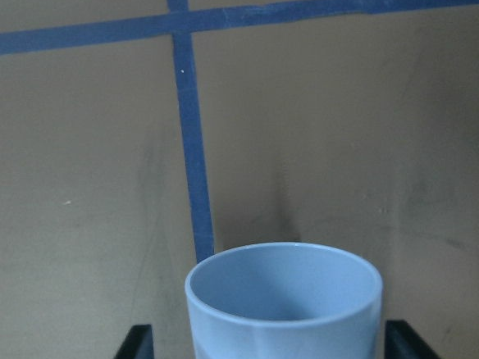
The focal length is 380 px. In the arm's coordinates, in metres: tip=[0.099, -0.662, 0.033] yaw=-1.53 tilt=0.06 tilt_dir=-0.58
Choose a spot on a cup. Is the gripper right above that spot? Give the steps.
Cup: pixel (284, 313)
Going straight down, the gripper lands at: (266, 331)
Error right in the picture ≈ 0.011 m
Error up in the picture ≈ -0.001 m
Picture right, in the arm's axes = (cos(yaw), sin(yaw)) = (cos(-1.53), sin(-1.53)) = (0.041, -0.999)
Picture up, in the arm's axes = (-sin(yaw), cos(yaw)) = (0.999, 0.041)
Move = error right × picture right + error up × picture up = 0.011 × (0.041, -0.999) + (-0.001) × (0.999, 0.041) = (-0.001, -0.011) m
New position = tip + move = (0.099, -0.662) + (-0.001, -0.011) = (0.098, -0.673) m
Distance to move = √((-0.001)² + (-0.011)²) = 0.011 m
Lined up (within 0.02 m)? 0.011 < 0.02, so yes
